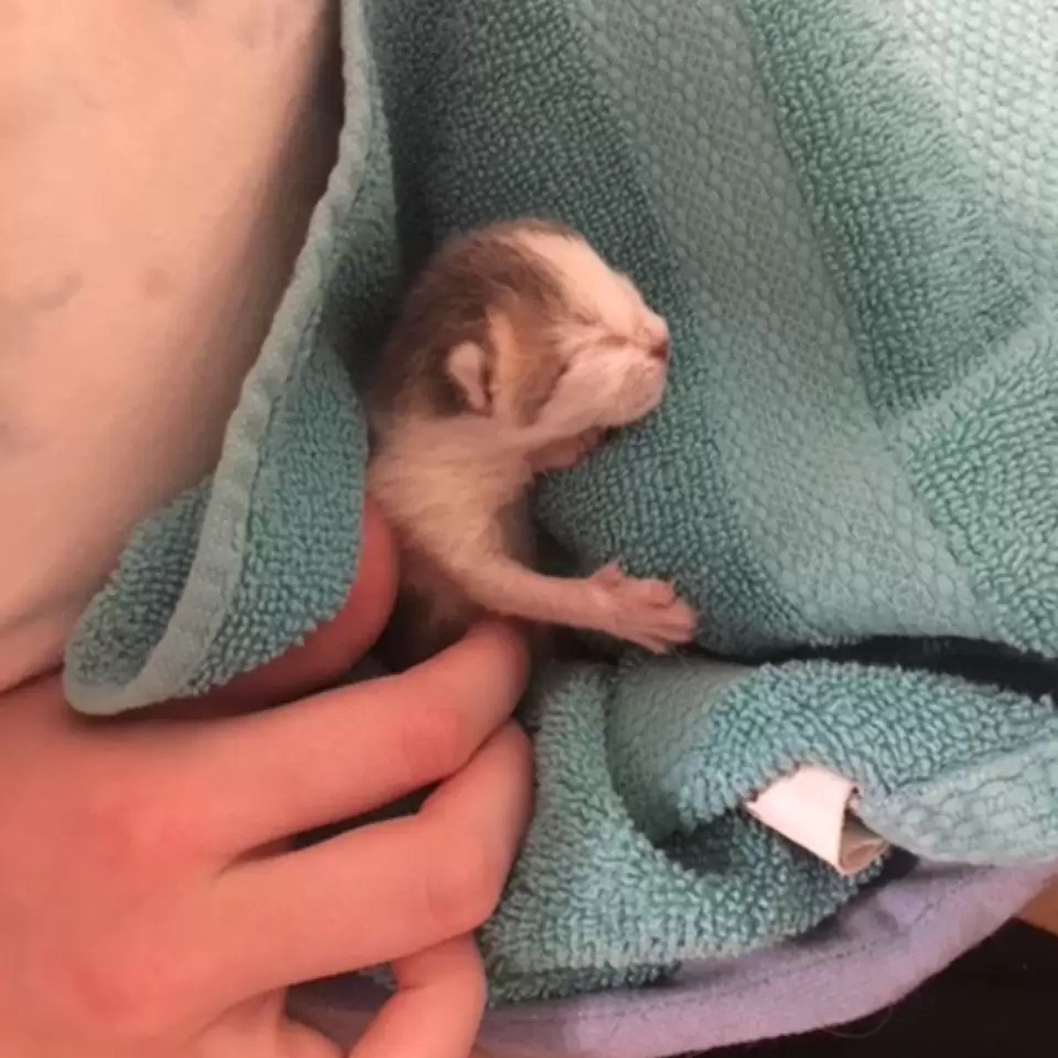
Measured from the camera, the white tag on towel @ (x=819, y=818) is 31.3 cm away.
